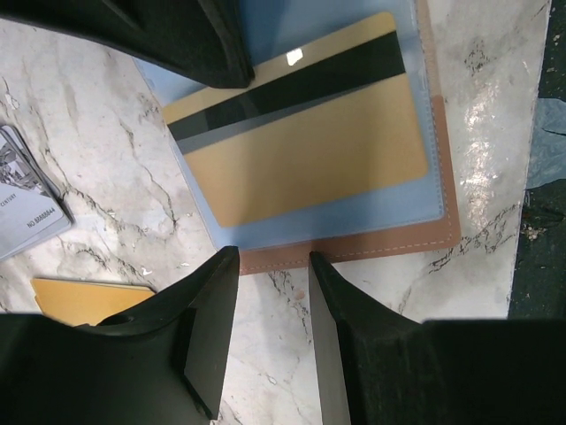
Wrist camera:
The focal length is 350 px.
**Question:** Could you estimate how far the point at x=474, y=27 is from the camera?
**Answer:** about 10.8 cm

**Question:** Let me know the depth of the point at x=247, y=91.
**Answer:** about 11.6 cm

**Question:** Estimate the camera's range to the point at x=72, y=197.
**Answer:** about 17.6 cm

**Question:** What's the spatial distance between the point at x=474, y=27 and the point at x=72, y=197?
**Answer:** about 18.9 cm

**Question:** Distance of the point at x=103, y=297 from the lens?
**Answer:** about 20.0 cm

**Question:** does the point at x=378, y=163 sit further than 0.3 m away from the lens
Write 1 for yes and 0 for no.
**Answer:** 0

